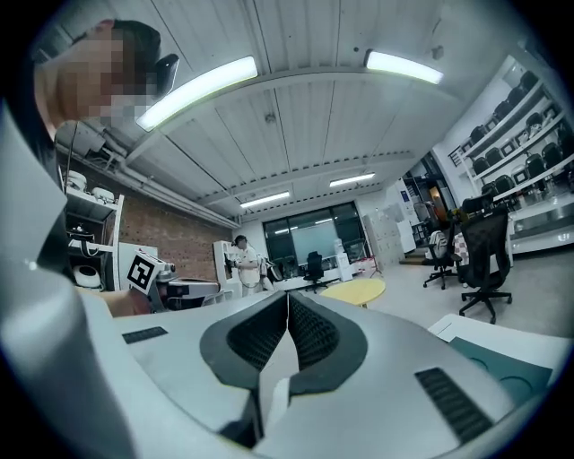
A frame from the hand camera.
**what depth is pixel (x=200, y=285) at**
I'd say 0.230 m.

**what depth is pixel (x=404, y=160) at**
I'd say 2.743 m.

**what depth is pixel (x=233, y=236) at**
I'd say 4.838 m.

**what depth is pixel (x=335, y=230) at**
I'd say 4.724 m.

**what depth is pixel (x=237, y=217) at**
I'd say 4.701 m.

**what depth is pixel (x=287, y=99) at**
I'd say 1.330 m.

